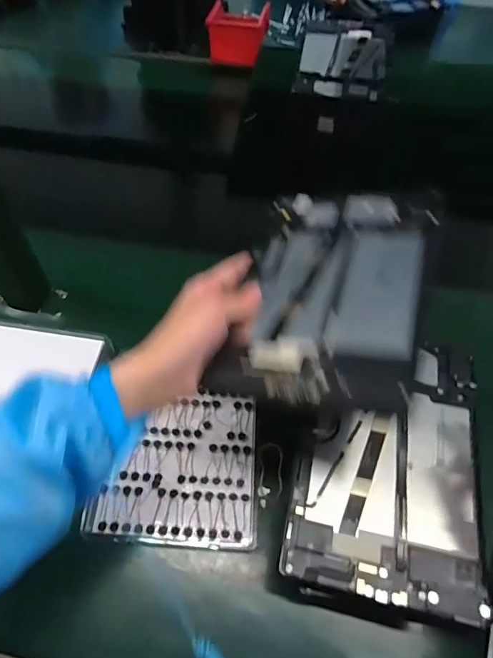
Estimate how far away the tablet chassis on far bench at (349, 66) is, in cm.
69.2
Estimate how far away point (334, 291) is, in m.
0.34
